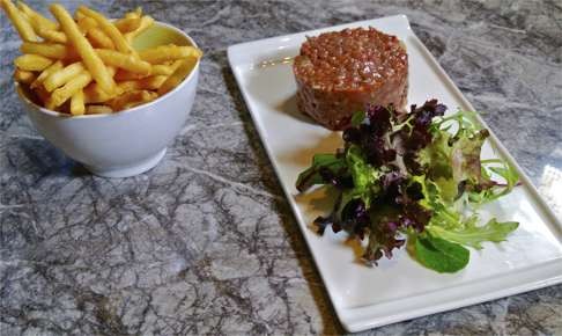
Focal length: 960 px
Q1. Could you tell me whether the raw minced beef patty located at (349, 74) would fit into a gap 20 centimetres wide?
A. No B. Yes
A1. B. Yes

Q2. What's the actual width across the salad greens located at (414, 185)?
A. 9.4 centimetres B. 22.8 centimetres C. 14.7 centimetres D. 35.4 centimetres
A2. C. 14.7 centimetres

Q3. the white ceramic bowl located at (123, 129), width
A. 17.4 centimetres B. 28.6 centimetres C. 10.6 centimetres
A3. C. 10.6 centimetres

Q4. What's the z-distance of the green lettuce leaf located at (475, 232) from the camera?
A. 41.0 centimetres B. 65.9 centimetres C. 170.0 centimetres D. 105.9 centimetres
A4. B. 65.9 centimetres

